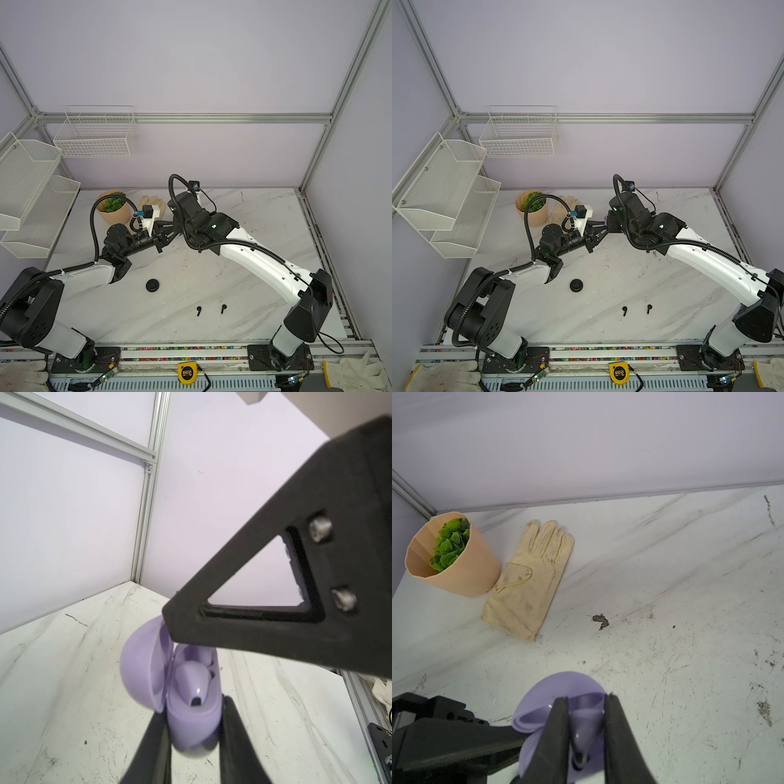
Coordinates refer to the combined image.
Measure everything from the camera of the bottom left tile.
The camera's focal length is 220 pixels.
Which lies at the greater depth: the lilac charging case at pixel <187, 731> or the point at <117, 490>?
point at <117, 490>
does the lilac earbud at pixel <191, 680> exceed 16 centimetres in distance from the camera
nope
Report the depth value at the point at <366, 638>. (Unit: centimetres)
6.3
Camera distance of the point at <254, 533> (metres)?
0.074
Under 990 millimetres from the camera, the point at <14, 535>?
yep
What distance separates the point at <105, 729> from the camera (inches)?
13.0
